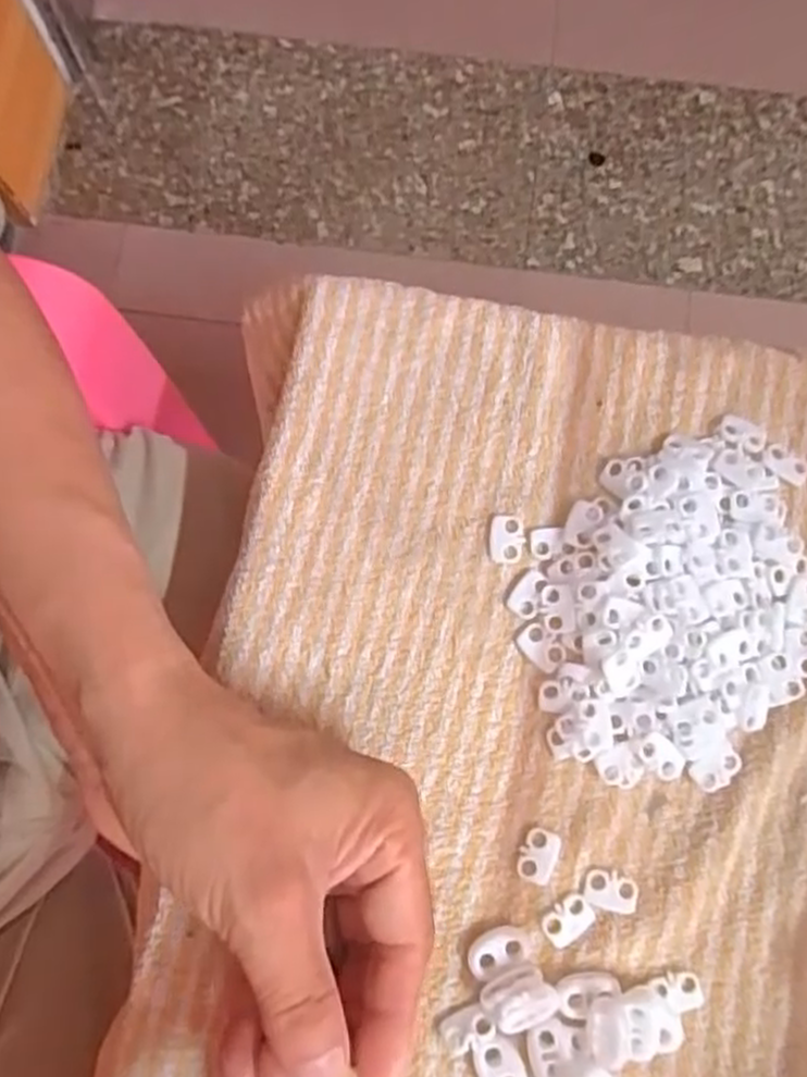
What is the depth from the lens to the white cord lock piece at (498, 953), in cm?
29.4
